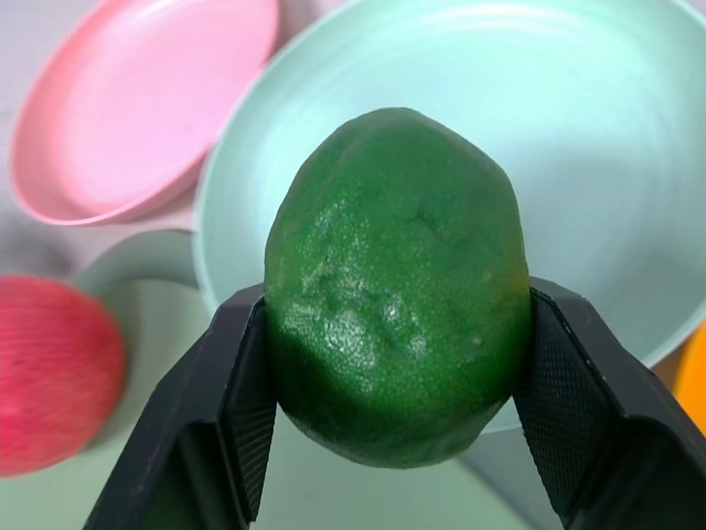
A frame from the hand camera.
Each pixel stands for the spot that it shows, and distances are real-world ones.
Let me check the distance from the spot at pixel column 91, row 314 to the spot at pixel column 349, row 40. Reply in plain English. About 168 millimeters.
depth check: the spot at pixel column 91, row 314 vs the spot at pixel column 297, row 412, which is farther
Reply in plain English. The spot at pixel column 91, row 314 is the more distant one.
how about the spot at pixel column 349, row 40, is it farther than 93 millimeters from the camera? Yes
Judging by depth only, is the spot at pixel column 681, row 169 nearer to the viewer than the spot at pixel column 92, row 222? Yes
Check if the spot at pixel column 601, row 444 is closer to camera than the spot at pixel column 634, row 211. Yes
